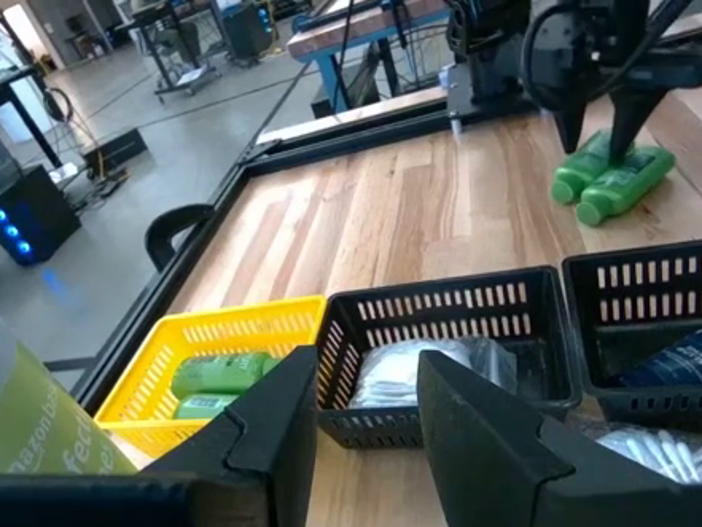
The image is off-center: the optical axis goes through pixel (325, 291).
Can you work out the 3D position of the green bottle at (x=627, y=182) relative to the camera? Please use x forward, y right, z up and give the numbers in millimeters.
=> 416, 246, 88
